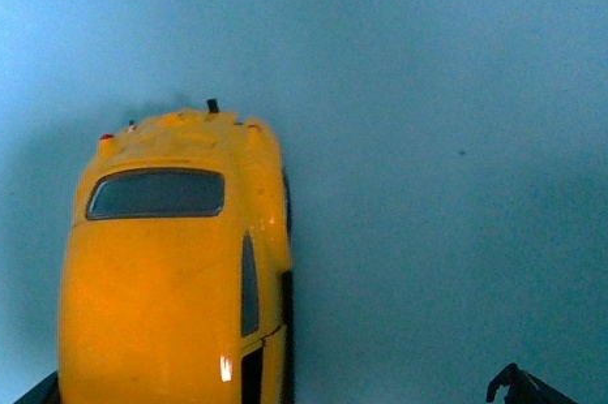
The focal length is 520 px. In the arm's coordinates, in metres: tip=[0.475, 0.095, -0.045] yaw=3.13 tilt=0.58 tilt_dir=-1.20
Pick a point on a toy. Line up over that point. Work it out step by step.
Toy: at (174, 336)
Where the gripper would land: (278, 375)
Error right in the picture: about -0.014 m
Error up in the picture: about 0.010 m
Picture right, in the arm's axes = (cos(yaw), sin(yaw)) = (cos(3.13), sin(3.13)) = (-1.000, 0.012)
Picture up, in the arm's axes = (-sin(yaw), cos(yaw)) = (-0.012, -1.000)
Move = error right * picture right + error up * picture up = -0.014 * (-1.000, 0.012) + 0.010 * (-0.012, -1.000) = (0.014, -0.010) m
New position = tip + move = (0.475, 0.095) + (0.014, -0.010) = (0.489, 0.085) m
Distance to move = sqrt(0.014^2 + (-0.010)^2) = 0.017 m
Already lined up (within 0.02 m)? 0.017 < 0.02, so yes
